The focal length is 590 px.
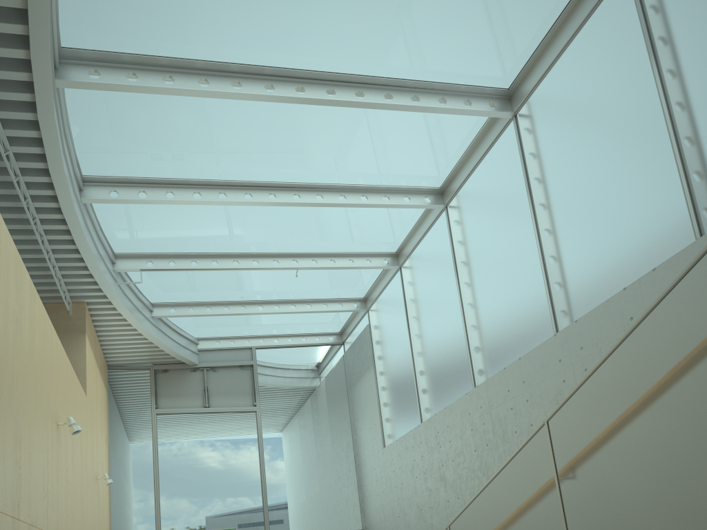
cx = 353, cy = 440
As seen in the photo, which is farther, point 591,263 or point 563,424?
point 591,263

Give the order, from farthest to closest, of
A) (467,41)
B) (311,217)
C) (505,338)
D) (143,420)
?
(143,420), (311,217), (505,338), (467,41)

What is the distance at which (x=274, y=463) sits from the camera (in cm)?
1164

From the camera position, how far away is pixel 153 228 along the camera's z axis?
767 cm

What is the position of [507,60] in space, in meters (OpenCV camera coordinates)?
(1.53, -3.76, 5.81)

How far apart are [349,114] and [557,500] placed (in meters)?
4.88

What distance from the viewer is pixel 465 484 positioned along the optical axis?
300 inches

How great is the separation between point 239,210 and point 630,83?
15.3 ft

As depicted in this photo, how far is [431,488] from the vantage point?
861cm

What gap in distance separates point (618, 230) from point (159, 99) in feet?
14.3

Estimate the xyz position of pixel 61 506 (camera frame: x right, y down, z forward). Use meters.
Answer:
(-2.91, 0.65, 5.84)

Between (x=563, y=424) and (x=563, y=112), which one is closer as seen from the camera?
(x=563, y=424)

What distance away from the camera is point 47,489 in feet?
17.2

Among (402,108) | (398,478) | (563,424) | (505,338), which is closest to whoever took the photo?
(563,424)

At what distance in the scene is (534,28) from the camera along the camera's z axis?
5.48 metres

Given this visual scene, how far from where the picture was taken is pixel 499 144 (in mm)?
6597

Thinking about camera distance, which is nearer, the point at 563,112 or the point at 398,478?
the point at 563,112

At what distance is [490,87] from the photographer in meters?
6.14

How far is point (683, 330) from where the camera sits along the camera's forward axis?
98.1 inches

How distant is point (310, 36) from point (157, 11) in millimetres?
1284

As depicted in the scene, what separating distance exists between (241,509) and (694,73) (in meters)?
9.29

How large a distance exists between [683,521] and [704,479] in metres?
0.22

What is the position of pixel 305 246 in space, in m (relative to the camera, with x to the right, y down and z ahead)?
(-0.72, -2.90, 8.78)
